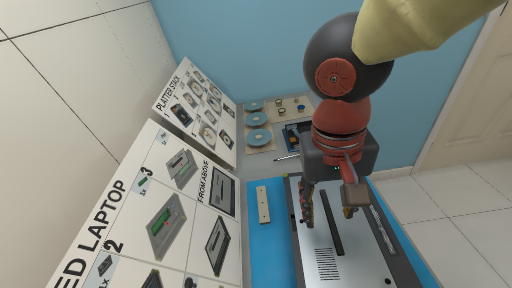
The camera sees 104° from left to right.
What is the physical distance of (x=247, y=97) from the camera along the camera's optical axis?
3.250 ft

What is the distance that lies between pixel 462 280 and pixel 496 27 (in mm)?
1189

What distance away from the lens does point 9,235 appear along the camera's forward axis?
23.8 centimetres

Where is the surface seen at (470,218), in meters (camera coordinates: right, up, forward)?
(1.279, -0.444, 1.192)

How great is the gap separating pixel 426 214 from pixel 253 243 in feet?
4.42

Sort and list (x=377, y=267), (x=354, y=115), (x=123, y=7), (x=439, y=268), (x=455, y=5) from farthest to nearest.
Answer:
1. (x=439, y=268)
2. (x=123, y=7)
3. (x=377, y=267)
4. (x=354, y=115)
5. (x=455, y=5)

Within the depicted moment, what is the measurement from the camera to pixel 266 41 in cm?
83.5

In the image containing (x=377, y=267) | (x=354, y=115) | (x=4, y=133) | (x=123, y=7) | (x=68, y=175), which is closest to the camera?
(x=354, y=115)

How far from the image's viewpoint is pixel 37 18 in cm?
31.5

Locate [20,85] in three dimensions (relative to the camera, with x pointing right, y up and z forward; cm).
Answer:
(-32.6, 8.1, 27.6)

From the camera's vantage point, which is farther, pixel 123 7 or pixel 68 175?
pixel 123 7

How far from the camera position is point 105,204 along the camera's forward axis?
0.29 meters

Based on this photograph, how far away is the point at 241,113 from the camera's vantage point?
0.91 meters

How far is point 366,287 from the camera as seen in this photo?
342mm

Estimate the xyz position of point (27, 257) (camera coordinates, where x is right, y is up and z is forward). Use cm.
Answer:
(-28.7, -14.2, 25.1)

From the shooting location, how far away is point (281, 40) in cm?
83.7

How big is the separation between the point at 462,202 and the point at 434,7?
1.72m

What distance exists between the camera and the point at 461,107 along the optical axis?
113.3 cm

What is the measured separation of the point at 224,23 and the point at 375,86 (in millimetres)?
771

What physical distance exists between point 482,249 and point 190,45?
1787 mm

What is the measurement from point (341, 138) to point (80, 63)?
47.9cm

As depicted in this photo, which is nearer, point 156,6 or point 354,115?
point 354,115

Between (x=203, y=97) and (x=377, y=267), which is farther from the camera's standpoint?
(x=203, y=97)
